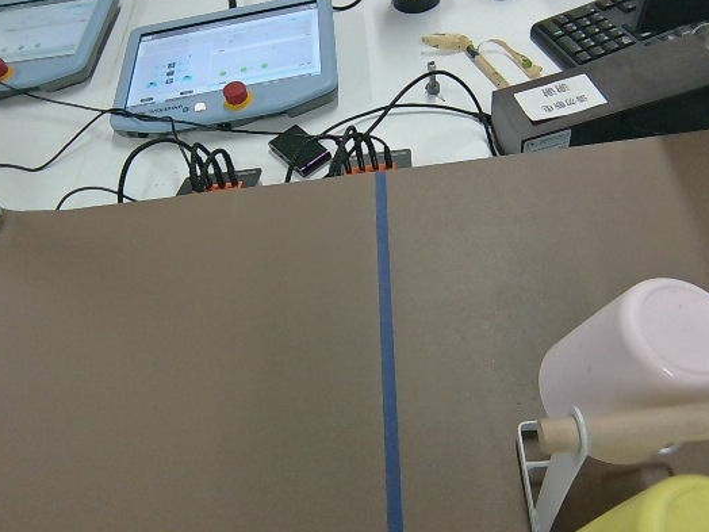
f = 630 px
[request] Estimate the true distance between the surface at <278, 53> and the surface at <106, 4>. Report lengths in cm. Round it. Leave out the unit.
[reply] 33
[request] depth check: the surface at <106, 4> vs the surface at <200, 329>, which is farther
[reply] surface at <106, 4>
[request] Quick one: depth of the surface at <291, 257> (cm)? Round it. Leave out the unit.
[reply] 53
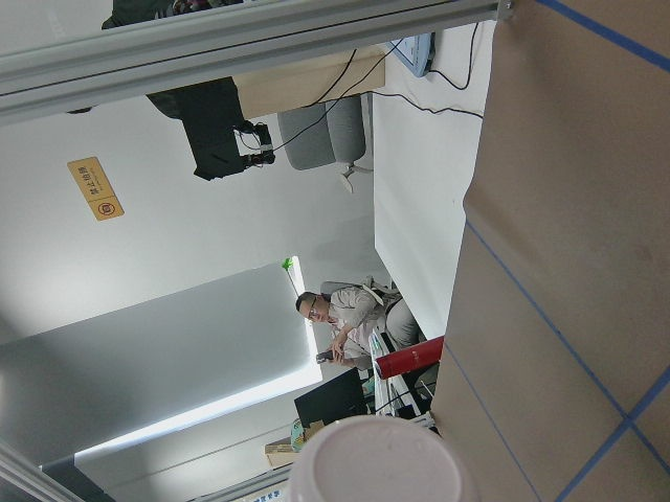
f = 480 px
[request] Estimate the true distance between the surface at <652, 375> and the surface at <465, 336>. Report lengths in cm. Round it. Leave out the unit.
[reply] 49
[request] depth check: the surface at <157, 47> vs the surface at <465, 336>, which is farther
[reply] surface at <465, 336>
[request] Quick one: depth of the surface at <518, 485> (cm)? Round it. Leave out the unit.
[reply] 99
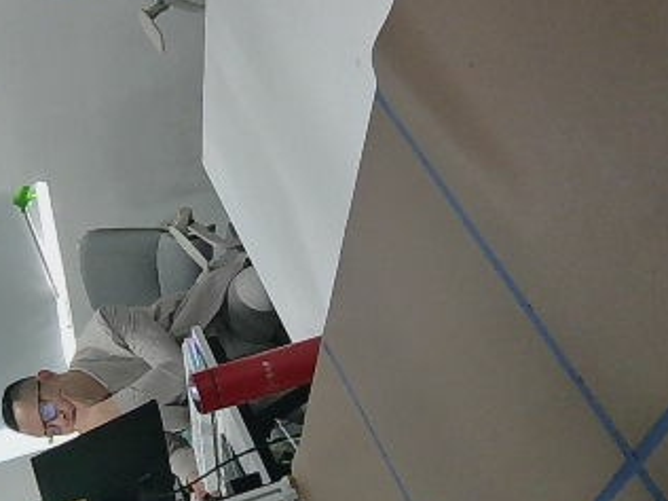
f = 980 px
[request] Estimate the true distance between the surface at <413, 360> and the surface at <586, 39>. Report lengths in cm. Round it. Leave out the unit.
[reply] 44
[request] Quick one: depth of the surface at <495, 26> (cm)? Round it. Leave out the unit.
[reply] 72
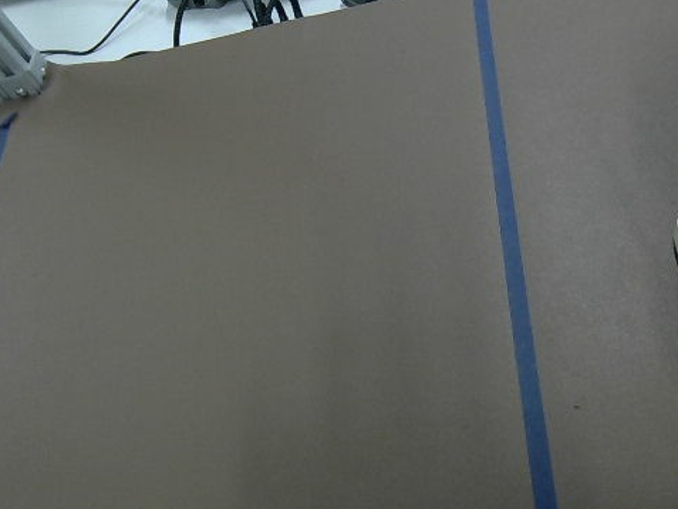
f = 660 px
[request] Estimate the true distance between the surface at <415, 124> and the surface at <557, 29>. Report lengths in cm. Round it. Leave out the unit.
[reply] 12
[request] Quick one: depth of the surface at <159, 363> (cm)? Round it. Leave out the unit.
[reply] 40
